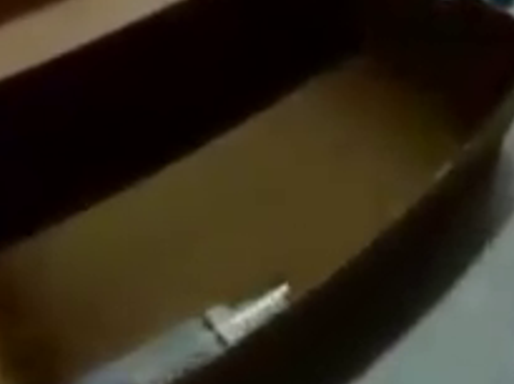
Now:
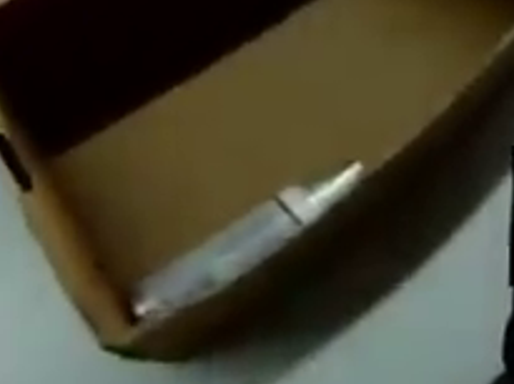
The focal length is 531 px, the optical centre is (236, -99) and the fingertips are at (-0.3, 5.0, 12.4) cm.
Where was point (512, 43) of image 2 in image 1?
[457, 167]
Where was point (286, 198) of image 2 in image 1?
[213, 315]
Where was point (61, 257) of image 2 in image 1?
out of view
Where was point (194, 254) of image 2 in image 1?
[115, 365]
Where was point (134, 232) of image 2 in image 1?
[56, 339]
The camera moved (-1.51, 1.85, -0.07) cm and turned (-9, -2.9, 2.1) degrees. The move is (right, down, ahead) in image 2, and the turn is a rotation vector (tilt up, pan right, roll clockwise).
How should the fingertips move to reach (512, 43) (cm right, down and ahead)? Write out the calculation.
Match in image 1: (457, 167)
Lens distortion: too large to triangulate
Depth ≈ 19.9 cm
Right of the camera ≈ 11.8 cm
Down from the camera ≈ 6.1 cm
Offset = (right, down, depth) − fingertips = (11.8, 6.1, 19.9) − (-0.3, 5.0, 12.4) = (12.1, 1.1, 7.5) cm
If I closed now, would that point be between the fingertips? no
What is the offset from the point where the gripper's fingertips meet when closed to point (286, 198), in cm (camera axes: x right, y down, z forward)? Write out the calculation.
Match in image 1: (213, 315)
Lens distortion: too large to triangulate
Depth ≈ 20.2 cm
Right of the camera ≈ 2.2 cm
Down from the camera ≈ 12.7 cm
Offset = (right, down, depth) − fingertips = (2.2, 12.7, 20.2) − (-0.3, 5.0, 12.4) = (2.5, 7.7, 7.8) cm
If I closed now, would that point be between the fingertips? no
